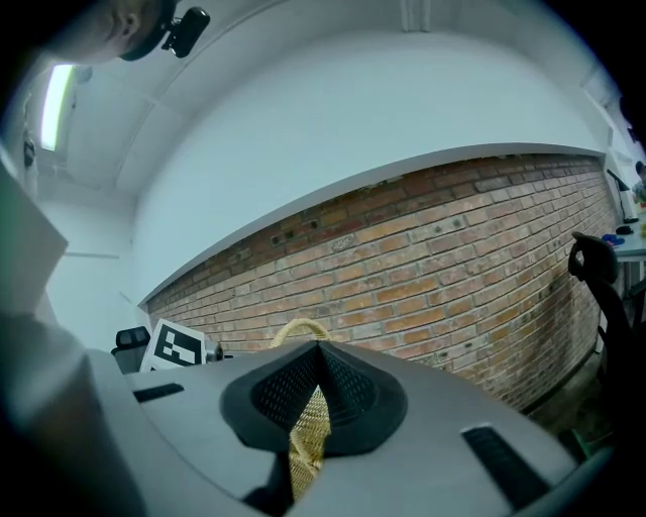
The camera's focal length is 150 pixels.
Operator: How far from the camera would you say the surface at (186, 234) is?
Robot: Approximately 71.3 centimetres
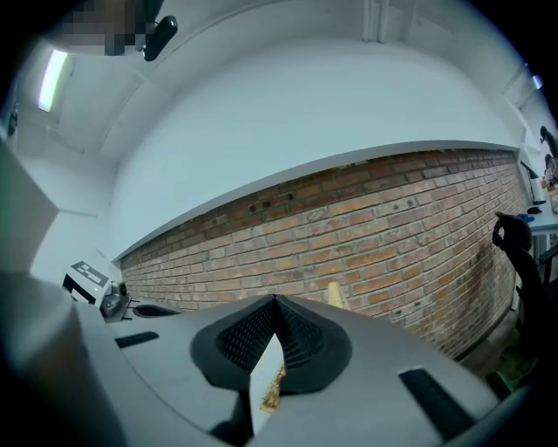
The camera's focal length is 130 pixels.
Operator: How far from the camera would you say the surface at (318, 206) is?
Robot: Approximately 55.9 centimetres
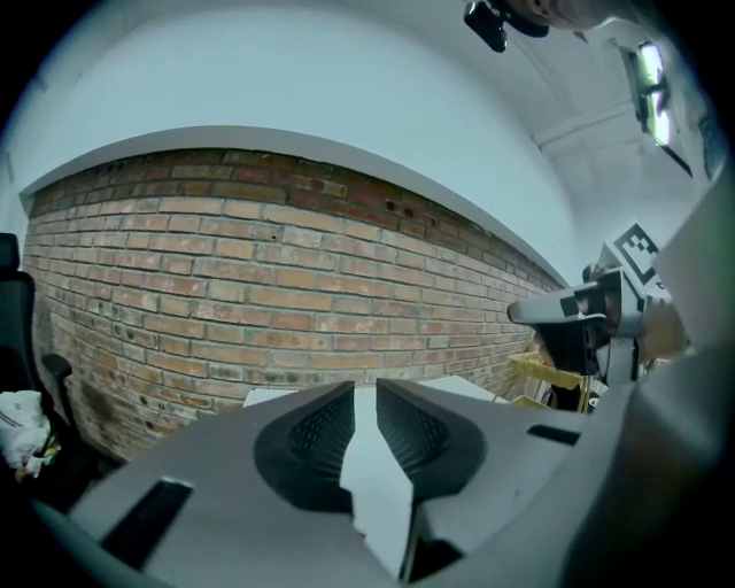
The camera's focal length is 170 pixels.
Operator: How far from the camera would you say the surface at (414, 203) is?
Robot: Approximately 58.5 centimetres
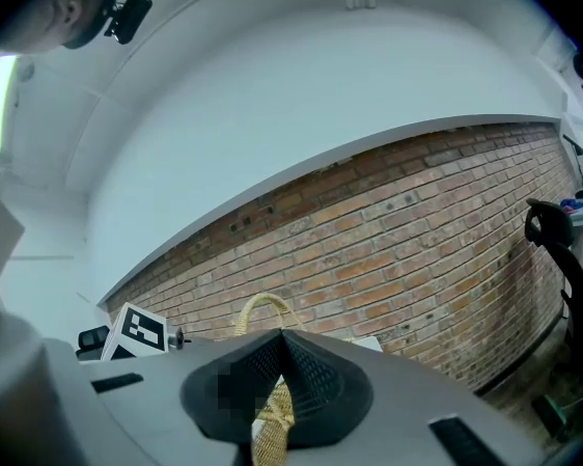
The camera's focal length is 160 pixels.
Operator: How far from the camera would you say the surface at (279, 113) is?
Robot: Approximately 56.1 centimetres
